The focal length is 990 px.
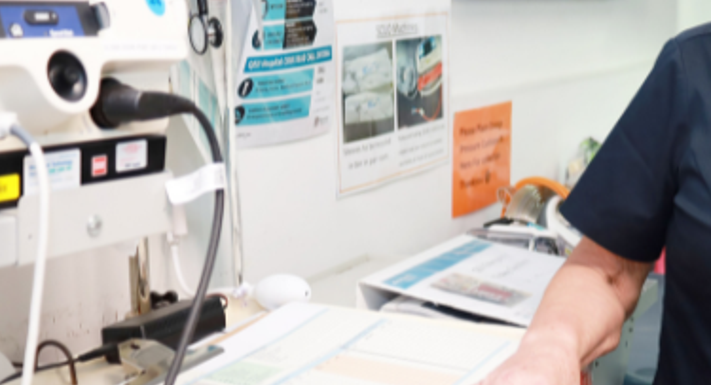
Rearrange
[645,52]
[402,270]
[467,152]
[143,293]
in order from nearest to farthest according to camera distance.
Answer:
[143,293] < [402,270] < [467,152] < [645,52]

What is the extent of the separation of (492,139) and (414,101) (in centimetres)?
41

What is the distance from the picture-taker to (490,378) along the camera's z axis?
3.31ft

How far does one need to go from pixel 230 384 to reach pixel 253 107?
2.01ft

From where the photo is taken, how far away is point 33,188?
79 cm

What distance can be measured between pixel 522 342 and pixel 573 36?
6.06 ft

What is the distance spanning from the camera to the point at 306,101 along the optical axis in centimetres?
172

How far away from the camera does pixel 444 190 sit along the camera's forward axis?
2190 mm

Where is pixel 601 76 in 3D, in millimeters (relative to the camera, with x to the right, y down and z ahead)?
(765, -359, 3001)

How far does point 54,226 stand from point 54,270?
555mm

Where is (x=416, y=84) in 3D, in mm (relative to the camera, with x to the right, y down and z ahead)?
(127, -221, 2022)

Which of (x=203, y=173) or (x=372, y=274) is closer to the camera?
(x=203, y=173)

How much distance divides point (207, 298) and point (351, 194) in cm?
67

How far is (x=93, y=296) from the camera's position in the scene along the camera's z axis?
1.40 m

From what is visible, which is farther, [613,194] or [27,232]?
[613,194]

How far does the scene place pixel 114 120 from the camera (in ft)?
2.75

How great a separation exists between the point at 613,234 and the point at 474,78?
1.16m

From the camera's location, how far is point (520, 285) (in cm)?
166

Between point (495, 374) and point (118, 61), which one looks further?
point (495, 374)

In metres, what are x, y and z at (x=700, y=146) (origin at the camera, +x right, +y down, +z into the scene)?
(0.39, -0.05, 1.09)

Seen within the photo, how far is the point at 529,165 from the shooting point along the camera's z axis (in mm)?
2615

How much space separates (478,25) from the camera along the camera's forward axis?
227 centimetres

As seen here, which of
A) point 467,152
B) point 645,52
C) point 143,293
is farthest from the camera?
point 645,52
